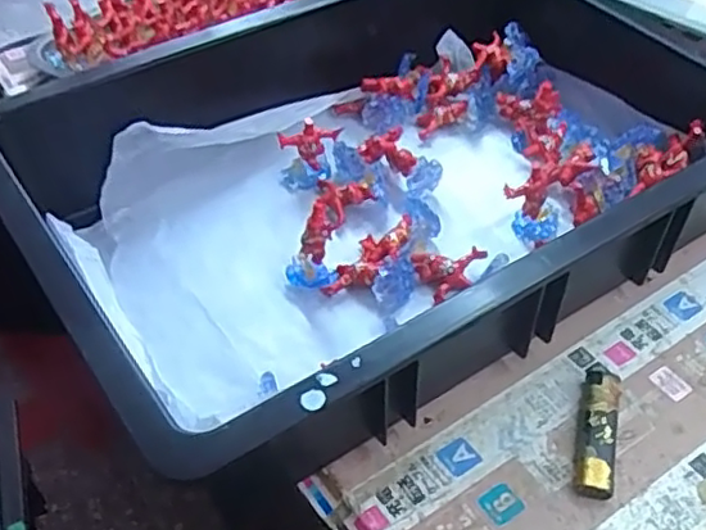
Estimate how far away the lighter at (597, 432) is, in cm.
42.3
